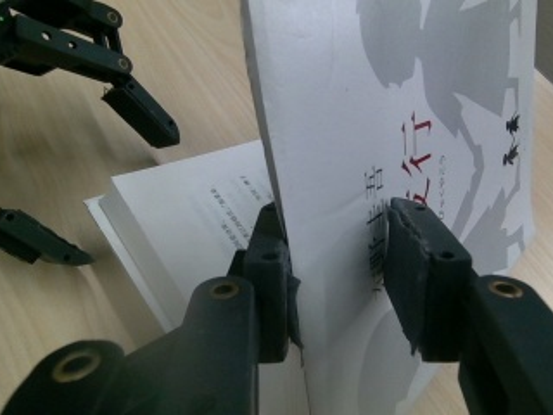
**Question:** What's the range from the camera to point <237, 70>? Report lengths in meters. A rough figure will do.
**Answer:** Roughly 0.30 meters.

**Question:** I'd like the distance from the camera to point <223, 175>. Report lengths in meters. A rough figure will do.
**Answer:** Roughly 0.19 meters.

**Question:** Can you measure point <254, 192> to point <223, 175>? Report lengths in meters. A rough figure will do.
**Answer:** Roughly 0.02 meters.

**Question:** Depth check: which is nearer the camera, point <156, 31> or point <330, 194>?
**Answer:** Point <330, 194>.

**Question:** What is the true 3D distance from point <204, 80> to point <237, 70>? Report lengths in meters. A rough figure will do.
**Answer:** Roughly 0.03 meters.

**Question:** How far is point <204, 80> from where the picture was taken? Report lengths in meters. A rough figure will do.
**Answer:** Roughly 0.28 meters.

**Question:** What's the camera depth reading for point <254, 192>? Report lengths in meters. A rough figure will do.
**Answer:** Roughly 0.19 meters.

